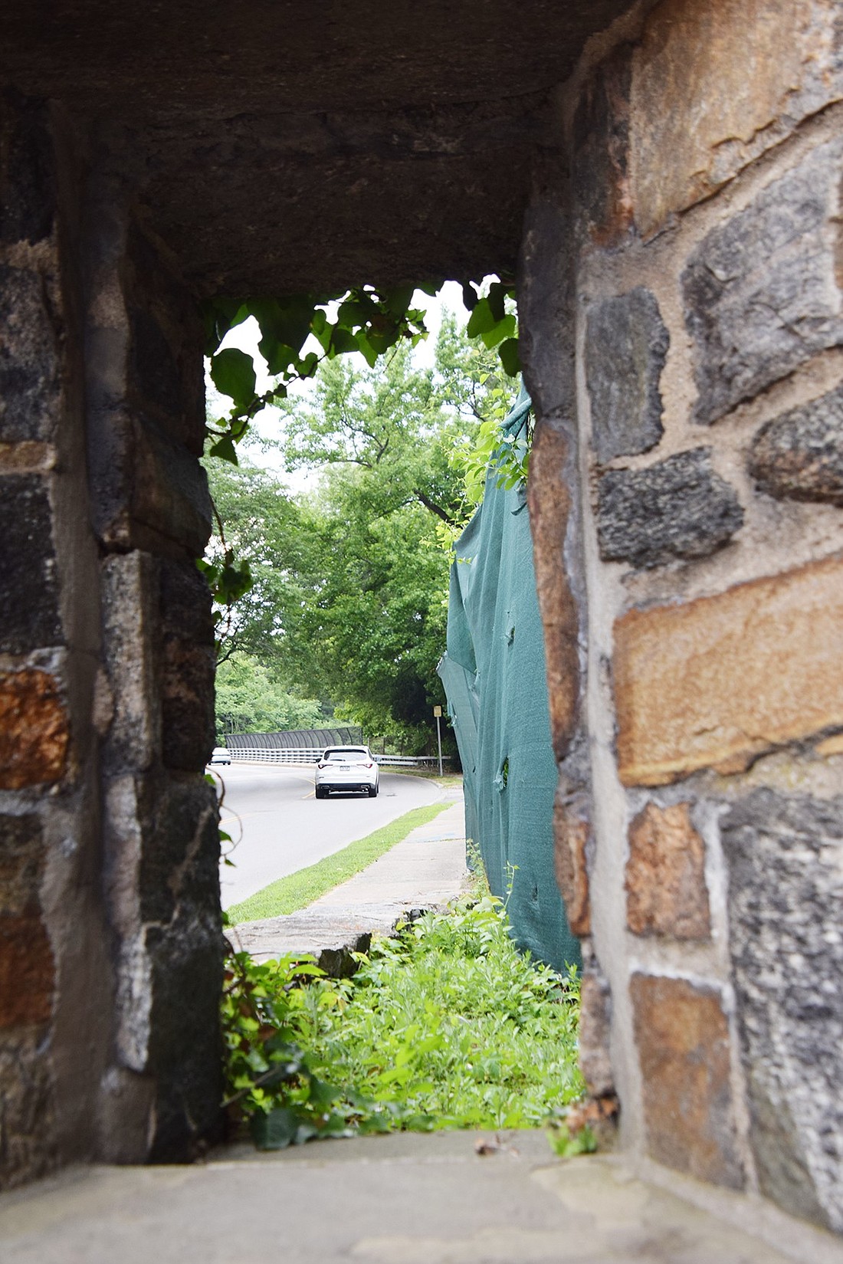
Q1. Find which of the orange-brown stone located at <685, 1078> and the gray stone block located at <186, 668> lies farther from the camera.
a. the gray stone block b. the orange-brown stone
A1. a

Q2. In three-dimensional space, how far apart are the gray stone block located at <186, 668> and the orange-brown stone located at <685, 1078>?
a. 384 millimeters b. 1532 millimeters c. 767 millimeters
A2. c

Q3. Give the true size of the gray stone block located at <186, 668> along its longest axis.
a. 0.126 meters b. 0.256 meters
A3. b

